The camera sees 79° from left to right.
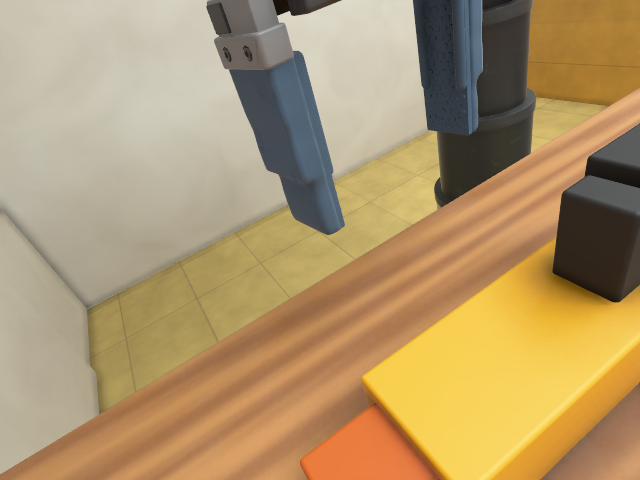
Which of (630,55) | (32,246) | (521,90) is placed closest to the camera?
(521,90)

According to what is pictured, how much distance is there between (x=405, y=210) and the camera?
67.94 inches

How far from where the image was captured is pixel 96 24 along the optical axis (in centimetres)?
135.9

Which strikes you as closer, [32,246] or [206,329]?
[206,329]

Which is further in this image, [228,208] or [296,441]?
[228,208]

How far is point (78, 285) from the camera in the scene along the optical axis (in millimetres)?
1682

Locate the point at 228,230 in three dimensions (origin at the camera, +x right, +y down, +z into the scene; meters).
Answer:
(-0.458, -0.048, 1.935)

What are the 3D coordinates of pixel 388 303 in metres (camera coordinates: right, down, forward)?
(0.040, 0.037, 0.227)

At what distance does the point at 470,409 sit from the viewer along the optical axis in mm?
127

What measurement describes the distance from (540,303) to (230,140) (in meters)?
1.747

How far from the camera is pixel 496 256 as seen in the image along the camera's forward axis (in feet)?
0.772

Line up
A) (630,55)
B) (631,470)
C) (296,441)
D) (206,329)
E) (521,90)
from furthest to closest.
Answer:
(630,55) → (206,329) → (521,90) → (296,441) → (631,470)

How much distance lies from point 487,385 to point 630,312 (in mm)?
60

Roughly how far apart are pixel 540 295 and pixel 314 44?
1.865 meters

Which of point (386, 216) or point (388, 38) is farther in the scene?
point (388, 38)

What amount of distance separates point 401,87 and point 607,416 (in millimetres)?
2180

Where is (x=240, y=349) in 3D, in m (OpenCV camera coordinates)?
(-0.047, 0.064, 0.228)

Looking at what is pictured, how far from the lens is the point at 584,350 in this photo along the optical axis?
0.436ft

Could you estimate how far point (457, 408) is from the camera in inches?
5.04

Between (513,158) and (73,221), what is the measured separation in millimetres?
1632

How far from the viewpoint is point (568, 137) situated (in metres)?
0.324

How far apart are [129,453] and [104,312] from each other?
68.11 inches

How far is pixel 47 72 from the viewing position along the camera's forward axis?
134.6 centimetres
